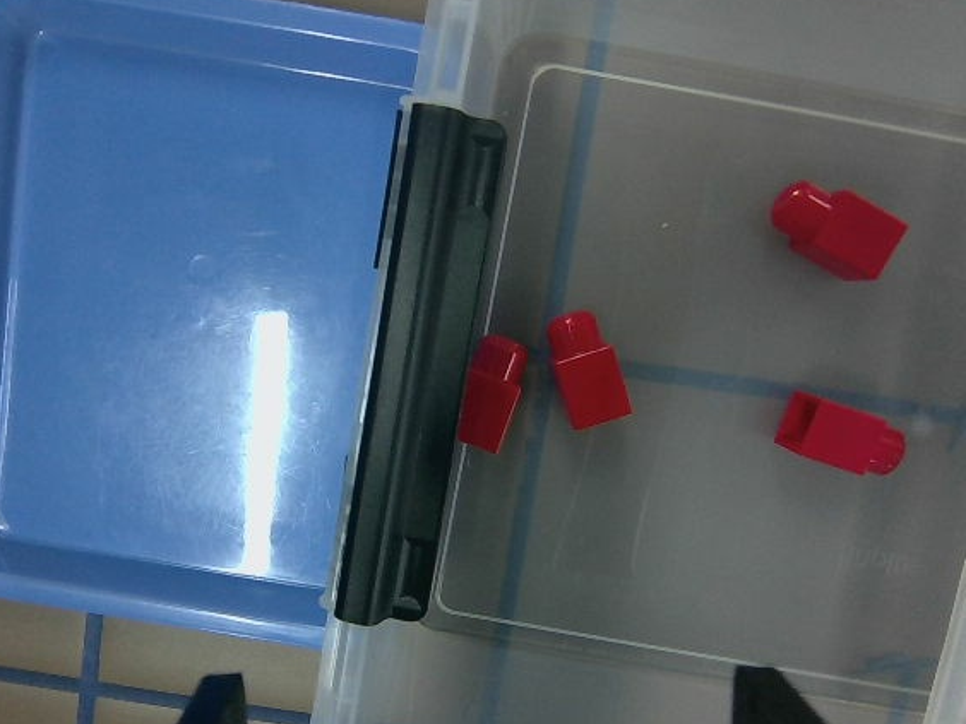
Only counting the approach direction, the latch bar is forward of the fingertip plane by 12 centimetres.
Centering the claw on the latch bar means moving it 1 centimetre to the left and 6 centimetres up.
